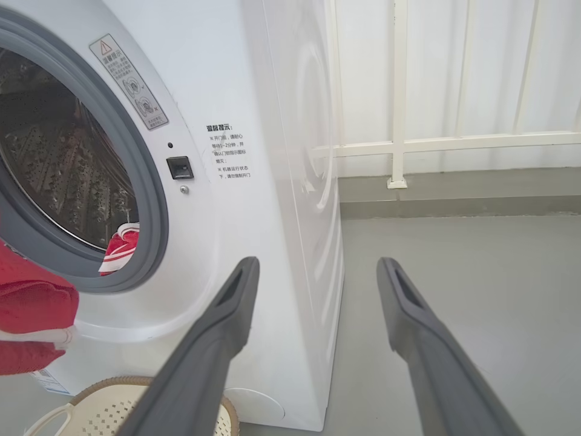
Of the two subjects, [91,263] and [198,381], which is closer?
[198,381]

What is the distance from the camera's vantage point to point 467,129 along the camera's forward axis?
1.11m

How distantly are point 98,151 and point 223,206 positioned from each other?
0.62 metres

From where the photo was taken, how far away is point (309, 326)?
1.217 ft

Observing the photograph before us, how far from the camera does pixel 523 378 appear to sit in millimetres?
494

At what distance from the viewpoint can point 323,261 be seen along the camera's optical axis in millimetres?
481

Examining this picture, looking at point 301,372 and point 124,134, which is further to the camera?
point 301,372

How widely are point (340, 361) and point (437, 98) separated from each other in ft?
3.26

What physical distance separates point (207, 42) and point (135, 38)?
0.06 m

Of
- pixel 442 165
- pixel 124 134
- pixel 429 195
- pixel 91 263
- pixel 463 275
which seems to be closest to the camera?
pixel 124 134

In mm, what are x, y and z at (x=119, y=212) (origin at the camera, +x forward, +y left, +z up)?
(717, 402, 11)

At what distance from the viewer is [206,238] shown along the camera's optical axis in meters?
0.33

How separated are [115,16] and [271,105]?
0.13 meters

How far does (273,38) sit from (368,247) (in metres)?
0.79

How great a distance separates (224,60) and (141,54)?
69mm

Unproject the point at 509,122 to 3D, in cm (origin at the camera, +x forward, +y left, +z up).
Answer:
(105.5, -79.9, 35.1)

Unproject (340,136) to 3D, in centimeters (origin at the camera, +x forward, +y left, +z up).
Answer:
(117.8, -19.2, 31.7)

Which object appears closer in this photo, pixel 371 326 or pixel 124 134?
pixel 124 134

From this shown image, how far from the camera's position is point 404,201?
3.525 feet

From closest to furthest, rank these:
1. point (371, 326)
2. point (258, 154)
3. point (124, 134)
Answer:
point (258, 154) < point (124, 134) < point (371, 326)

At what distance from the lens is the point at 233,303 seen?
8.3 centimetres

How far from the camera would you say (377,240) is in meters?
0.99

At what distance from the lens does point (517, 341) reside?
1.846ft
